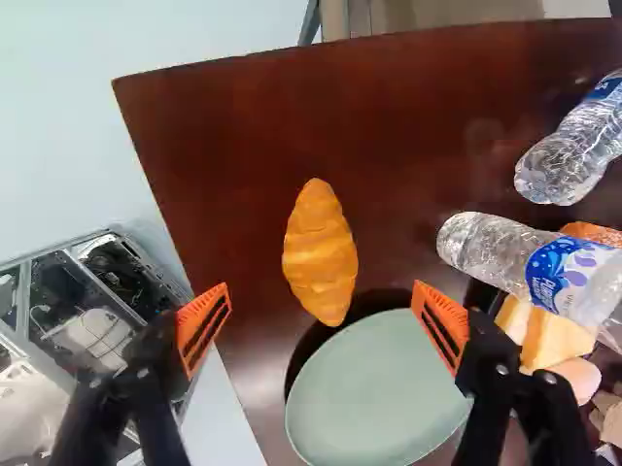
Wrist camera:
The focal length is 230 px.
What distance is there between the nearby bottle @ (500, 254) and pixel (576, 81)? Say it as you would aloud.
two hundred forty-two millimetres
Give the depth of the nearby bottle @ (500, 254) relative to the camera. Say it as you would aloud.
one hundred eighty-eight millimetres
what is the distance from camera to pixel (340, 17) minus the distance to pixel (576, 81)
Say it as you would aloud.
two hundred millimetres
